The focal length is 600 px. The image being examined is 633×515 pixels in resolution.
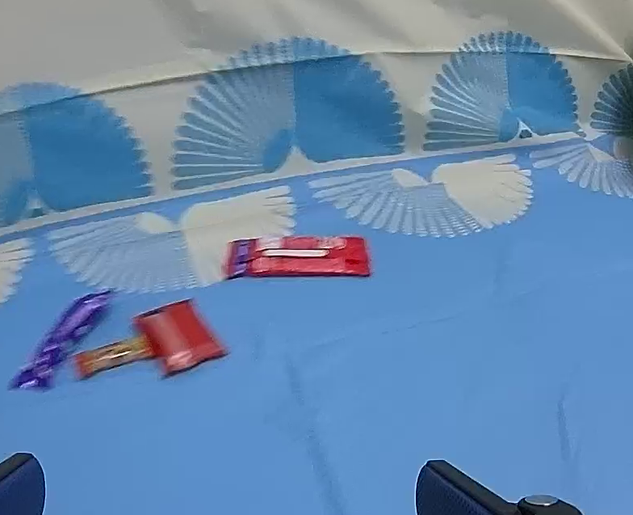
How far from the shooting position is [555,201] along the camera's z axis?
2.228ft

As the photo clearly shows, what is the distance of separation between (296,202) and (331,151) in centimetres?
8.0

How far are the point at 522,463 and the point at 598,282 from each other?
0.245 metres

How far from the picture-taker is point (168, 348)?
479 mm

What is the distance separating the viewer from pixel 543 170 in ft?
2.421

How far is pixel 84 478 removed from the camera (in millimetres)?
383

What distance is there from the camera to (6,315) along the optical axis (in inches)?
21.23

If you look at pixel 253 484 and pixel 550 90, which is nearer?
pixel 253 484

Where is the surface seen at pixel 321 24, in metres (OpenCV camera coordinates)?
(0.012, -0.264, 0.654)

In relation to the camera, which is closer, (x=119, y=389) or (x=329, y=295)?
(x=119, y=389)

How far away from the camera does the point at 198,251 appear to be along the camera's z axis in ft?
2.015

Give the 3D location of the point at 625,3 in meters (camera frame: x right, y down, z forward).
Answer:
(0.472, -0.385, 0.767)

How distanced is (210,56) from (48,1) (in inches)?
7.41

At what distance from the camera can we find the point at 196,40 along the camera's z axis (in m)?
0.624

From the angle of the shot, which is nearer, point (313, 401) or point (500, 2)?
point (313, 401)

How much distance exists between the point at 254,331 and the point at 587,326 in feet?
0.971

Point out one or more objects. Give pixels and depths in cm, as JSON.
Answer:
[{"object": "larger red pack", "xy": [302, 256], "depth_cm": 59.2}, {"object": "purple bar", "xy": [62, 338], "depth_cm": 49.0}, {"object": "red packet", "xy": [177, 335], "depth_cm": 49.4}, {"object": "small red-gold candy", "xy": [111, 358], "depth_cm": 47.5}]

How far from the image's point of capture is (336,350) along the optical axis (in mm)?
490
